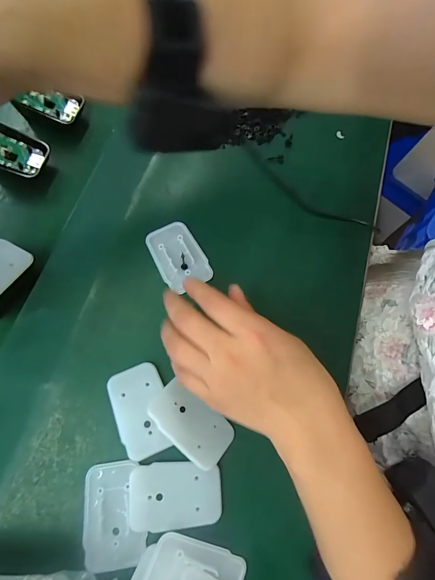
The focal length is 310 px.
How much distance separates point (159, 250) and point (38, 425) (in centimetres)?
17.8

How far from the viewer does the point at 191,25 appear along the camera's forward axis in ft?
0.586

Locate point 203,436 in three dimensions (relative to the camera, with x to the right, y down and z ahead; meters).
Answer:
(-0.011, 0.117, 0.246)

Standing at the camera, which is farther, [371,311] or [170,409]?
[371,311]

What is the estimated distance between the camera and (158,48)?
179 mm

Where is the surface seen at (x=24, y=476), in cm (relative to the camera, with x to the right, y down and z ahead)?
(-14.8, 14.3, 23.6)

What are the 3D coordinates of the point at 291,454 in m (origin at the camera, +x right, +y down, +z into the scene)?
(0.048, 0.107, 0.201)

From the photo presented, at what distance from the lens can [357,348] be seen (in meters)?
0.323

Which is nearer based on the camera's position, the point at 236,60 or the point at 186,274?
the point at 236,60

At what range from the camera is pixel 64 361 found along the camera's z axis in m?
0.262

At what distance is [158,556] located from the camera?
8.51 inches

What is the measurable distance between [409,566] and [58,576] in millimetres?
220

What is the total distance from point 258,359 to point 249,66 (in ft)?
0.631

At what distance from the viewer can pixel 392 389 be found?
0.287m

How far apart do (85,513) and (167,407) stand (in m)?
0.095

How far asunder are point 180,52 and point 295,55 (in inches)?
2.96

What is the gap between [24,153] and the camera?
0.998 feet

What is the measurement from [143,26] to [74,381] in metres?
0.253

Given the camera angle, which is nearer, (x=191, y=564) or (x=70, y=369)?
(x=191, y=564)

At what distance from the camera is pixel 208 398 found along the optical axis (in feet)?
0.679

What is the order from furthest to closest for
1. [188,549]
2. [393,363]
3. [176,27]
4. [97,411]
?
[393,363]
[97,411]
[188,549]
[176,27]

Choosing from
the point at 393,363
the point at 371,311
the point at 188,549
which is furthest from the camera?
the point at 371,311

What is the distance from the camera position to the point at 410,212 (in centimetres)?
96.1
